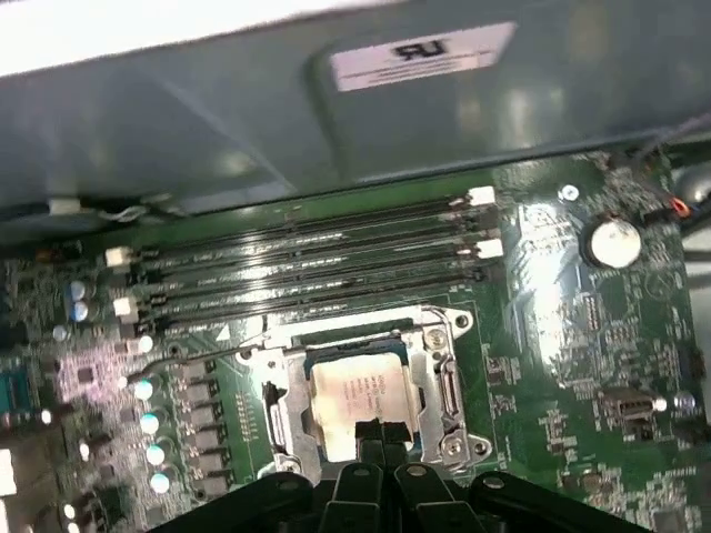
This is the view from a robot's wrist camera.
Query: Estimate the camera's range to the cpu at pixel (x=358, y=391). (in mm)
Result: approx. 183 millimetres
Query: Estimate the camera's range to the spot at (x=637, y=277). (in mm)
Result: approx. 185 millimetres
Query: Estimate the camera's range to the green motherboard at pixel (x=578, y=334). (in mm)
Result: approx. 187 millimetres
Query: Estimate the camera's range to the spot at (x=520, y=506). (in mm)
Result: approx. 99 millimetres
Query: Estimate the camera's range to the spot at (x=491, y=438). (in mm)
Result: approx. 190 millimetres
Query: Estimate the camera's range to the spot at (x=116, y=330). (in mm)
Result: approx. 196 millimetres
